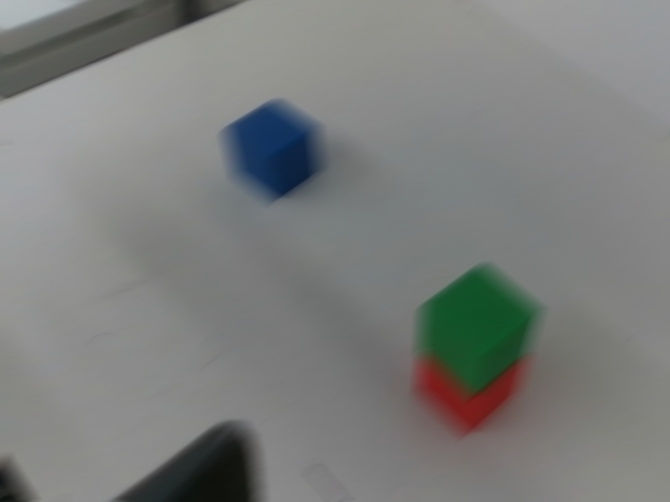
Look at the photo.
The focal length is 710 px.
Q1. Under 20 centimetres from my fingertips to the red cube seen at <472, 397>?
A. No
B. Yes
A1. A

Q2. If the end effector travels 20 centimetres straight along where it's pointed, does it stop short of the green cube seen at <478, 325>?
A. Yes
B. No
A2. A

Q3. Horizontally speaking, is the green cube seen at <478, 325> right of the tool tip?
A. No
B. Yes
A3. B

